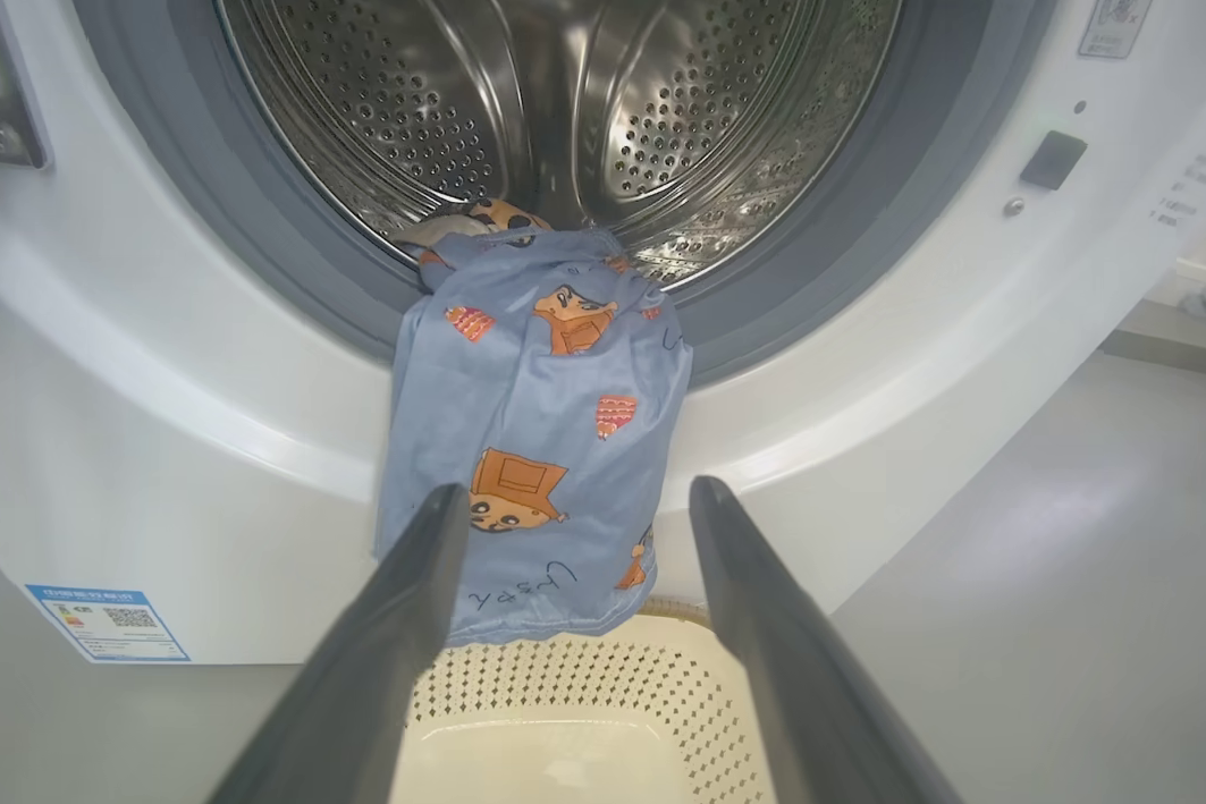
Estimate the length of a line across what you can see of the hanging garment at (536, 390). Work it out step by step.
Physical size ≈ 22.6 cm
Edge pixels: (518, 640), (549, 229)
Apparent size = √((549 − 518)² + (640 − 229)²) = 412 px
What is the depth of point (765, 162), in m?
0.505
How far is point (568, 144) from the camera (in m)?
0.521
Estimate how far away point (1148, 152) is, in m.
0.219
